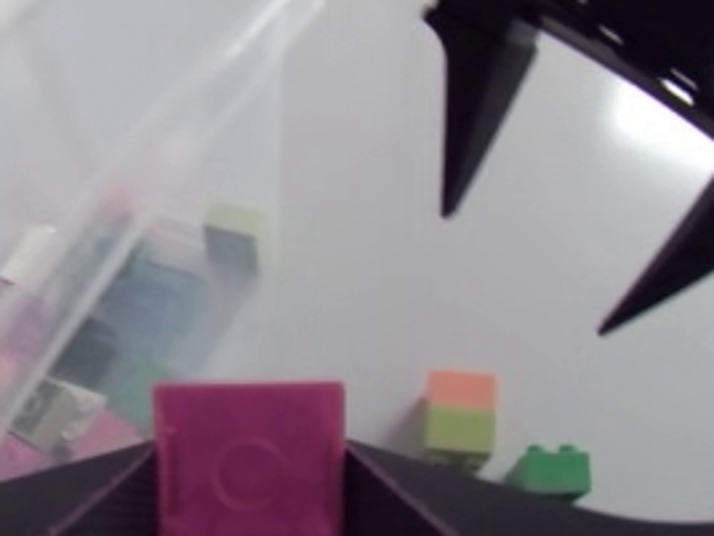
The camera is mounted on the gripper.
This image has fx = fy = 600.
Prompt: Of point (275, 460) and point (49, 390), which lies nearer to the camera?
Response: Point (275, 460)

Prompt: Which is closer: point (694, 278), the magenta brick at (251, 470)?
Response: The magenta brick at (251, 470)

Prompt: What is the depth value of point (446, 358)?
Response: 31 cm

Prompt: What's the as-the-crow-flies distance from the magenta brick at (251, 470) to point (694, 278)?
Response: 16 cm

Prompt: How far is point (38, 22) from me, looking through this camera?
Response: 27 cm

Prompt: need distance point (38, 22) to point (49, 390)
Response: 22 cm

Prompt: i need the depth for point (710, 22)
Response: 11 cm

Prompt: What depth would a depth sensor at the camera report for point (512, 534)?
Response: 6 cm

